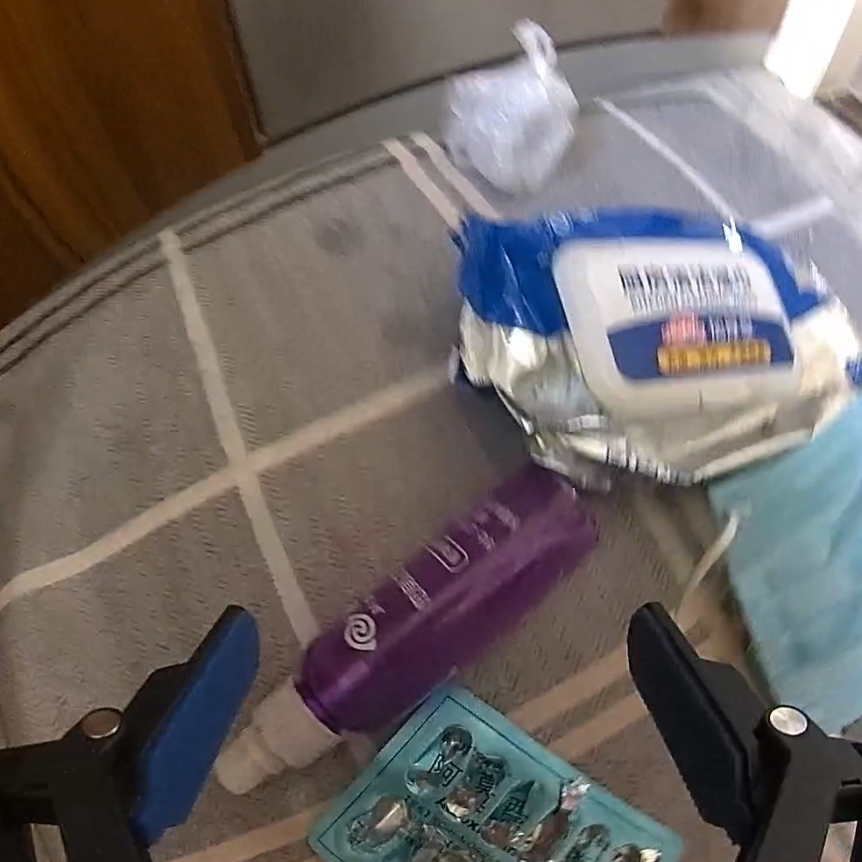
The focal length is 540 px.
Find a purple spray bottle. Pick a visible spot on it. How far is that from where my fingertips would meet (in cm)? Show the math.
Where the fingertips would meet: at (433, 614), depth: about 13.1 cm
Purple spray bottle: at (495, 561), depth: about 13.5 cm
Ahead = object depth - fingertip depth = 13.5 - 13.1 = 0.4 cm
Right of the fingertips: about 1.6 cm
Down from the fingertips: about -1.2 cm
Straight-line distance = sqrt(ahead^2 + right^2 + down^2) = sqrt(0.4^2 + 1.6^2 + (-1.2)^2) = 2.0 cm
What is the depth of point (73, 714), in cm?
14.1
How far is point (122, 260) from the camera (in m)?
0.210
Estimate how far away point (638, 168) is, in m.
0.222
